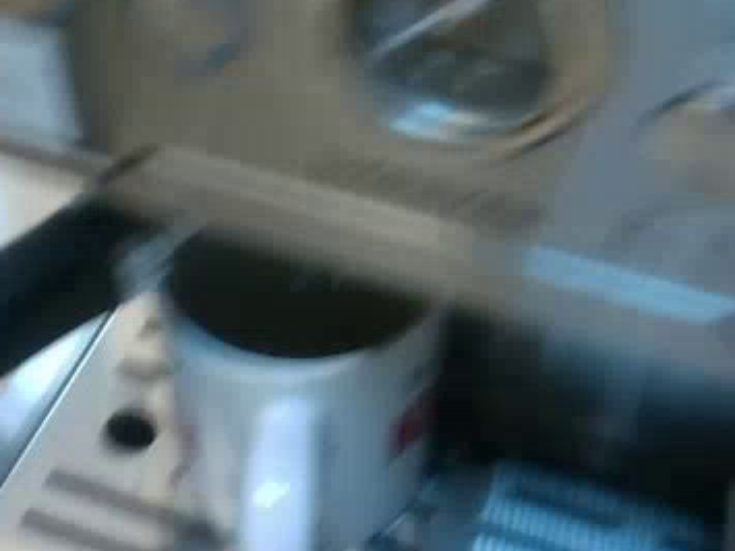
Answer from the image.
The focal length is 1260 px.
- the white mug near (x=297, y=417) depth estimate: 317mm.
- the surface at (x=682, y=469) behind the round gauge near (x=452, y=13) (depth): 216mm.
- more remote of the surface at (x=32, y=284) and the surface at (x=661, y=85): The surface at (x=32, y=284).
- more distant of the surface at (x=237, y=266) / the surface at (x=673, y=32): The surface at (x=237, y=266).
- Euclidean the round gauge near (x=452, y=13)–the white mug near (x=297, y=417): 151mm.
